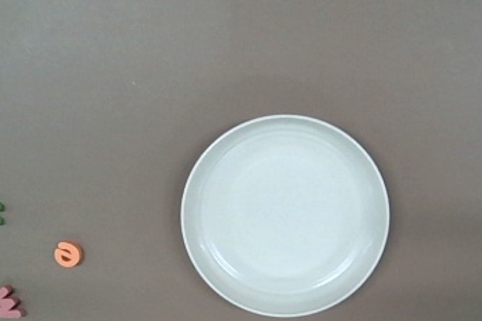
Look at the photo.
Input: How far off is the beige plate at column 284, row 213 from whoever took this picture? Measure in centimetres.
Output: 53.2
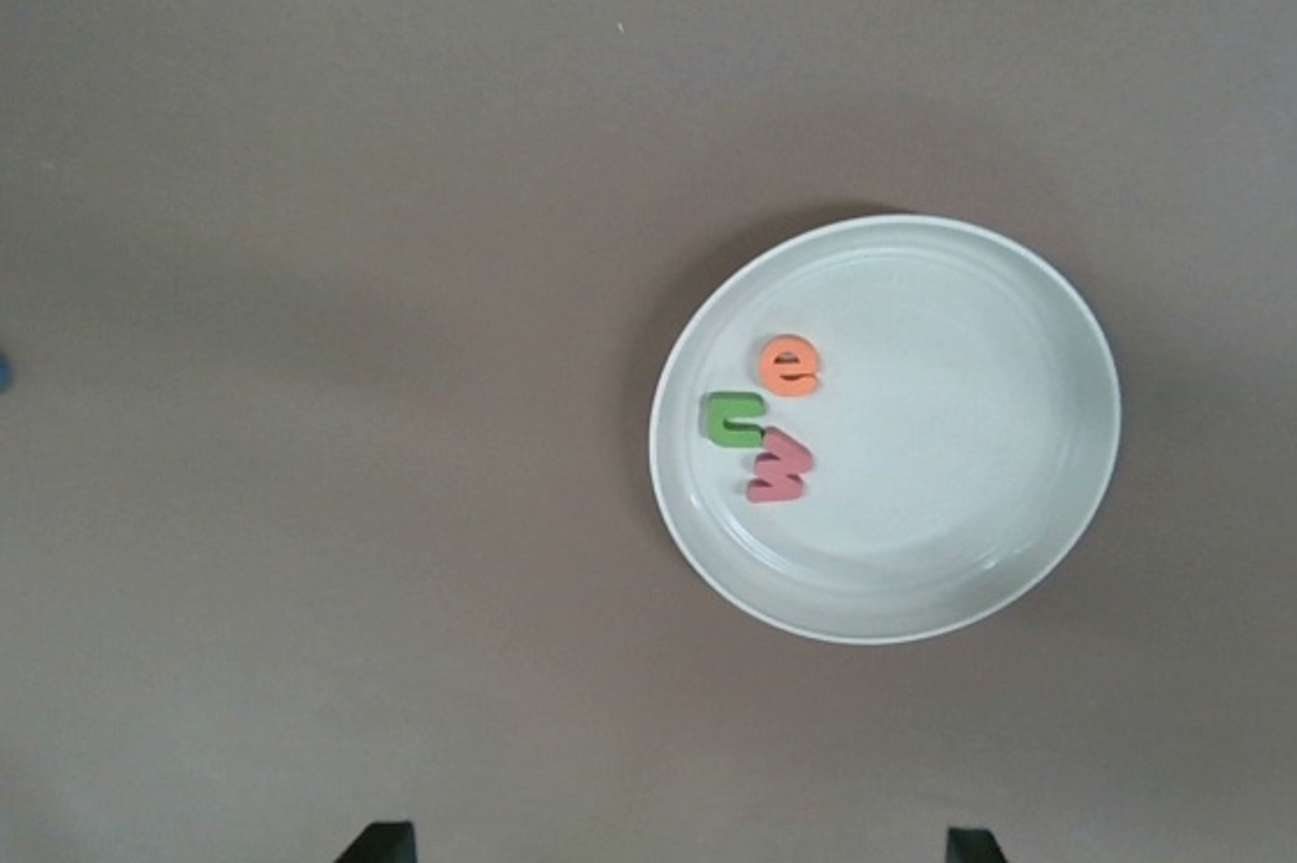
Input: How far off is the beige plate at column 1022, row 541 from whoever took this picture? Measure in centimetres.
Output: 41.4
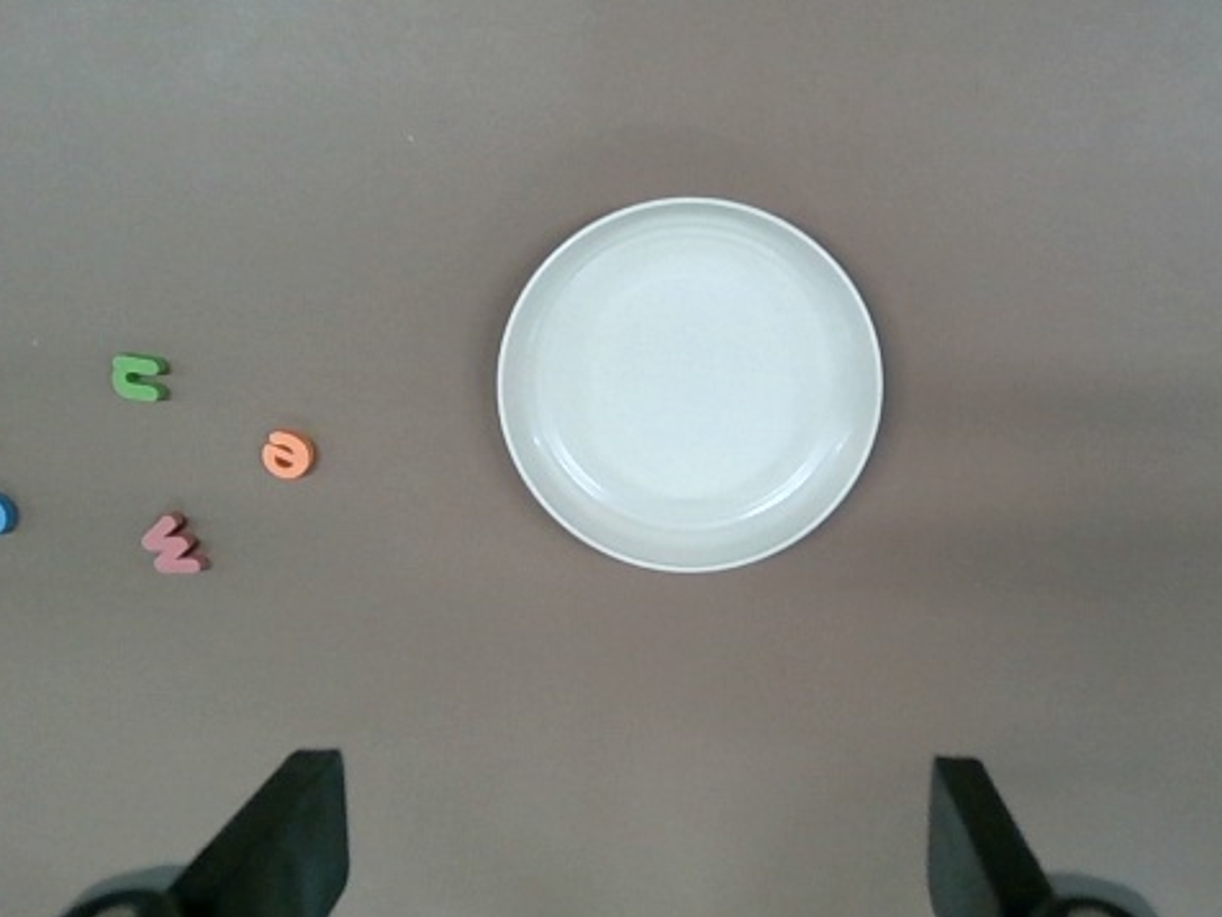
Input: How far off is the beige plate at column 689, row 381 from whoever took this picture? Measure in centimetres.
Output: 53.4
